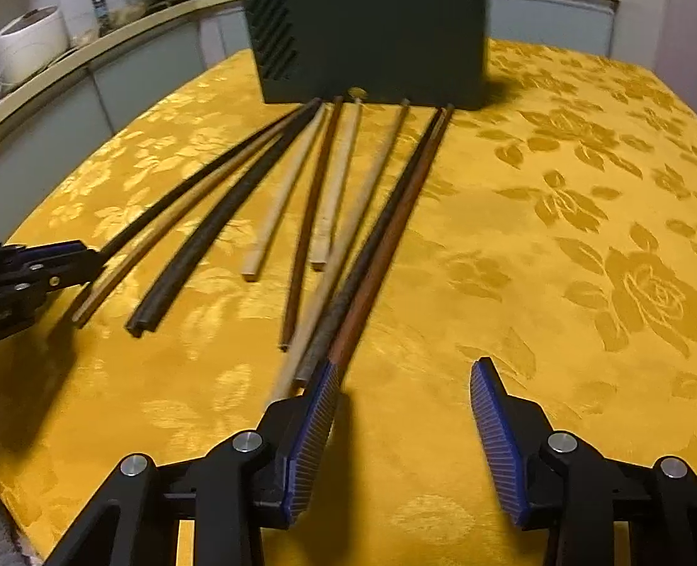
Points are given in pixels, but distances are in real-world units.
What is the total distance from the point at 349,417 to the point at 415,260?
3.14 inches

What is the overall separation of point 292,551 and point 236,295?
0.114 meters

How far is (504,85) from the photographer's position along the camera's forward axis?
317 mm

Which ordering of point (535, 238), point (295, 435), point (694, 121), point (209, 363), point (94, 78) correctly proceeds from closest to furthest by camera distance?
point (295, 435) < point (209, 363) < point (535, 238) < point (694, 121) < point (94, 78)

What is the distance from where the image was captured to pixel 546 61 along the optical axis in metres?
0.374

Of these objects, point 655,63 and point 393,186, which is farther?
point 655,63

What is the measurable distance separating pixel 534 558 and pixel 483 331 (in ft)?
0.290

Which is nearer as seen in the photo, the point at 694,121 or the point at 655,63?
the point at 694,121

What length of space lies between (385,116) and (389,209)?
0.127 m

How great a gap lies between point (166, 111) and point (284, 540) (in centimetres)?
45.5

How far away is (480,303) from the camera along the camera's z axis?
154 millimetres

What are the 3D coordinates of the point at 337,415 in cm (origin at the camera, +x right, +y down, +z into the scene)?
(-0.5, 4.7, 13.1)

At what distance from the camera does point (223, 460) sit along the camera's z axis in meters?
0.074

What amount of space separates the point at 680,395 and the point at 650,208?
127 millimetres

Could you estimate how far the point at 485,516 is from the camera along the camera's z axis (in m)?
0.099

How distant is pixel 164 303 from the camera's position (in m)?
0.175

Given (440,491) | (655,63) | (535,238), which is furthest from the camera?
(655,63)

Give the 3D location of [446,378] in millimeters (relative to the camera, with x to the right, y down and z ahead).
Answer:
(35, 35, 135)

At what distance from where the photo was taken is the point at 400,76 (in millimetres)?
287

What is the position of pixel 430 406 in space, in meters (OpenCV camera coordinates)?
(0.028, 0.043, 0.128)

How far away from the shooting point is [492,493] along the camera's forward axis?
104mm

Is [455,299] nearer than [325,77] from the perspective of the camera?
Yes

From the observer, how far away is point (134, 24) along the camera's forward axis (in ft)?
2.356
